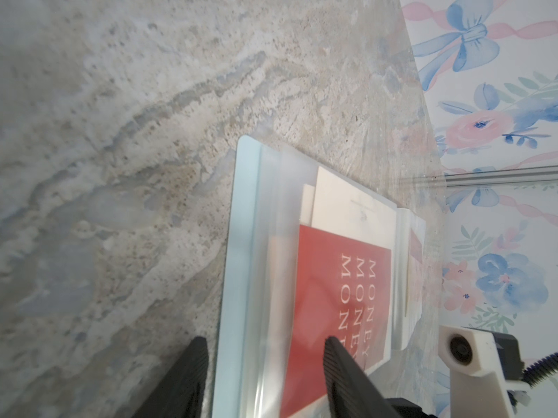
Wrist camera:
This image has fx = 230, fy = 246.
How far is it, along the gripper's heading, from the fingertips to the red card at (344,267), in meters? The forward distance from the fingertips along the tool axis to the red card at (344,267) is 0.063 meters.
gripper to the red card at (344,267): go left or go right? Relative to the gripper, the red card at (344,267) is on the right.
